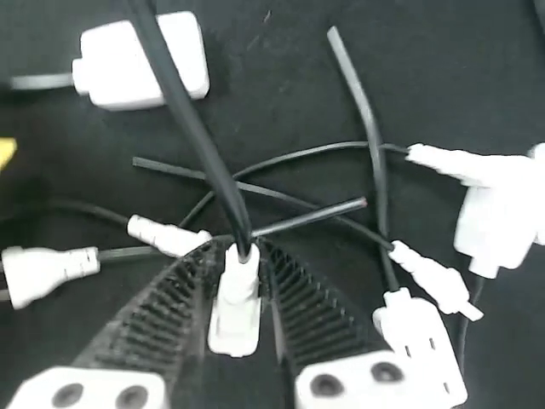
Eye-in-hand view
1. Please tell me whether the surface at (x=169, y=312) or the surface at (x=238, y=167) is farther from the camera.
surface at (x=238, y=167)
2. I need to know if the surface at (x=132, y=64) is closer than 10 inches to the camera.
yes
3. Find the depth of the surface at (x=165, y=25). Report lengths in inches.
6.5
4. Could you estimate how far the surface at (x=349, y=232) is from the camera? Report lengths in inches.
7.7
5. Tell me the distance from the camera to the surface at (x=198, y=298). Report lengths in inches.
4.0
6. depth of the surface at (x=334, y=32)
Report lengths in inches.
7.3
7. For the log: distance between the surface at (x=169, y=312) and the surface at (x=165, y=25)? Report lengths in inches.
5.0
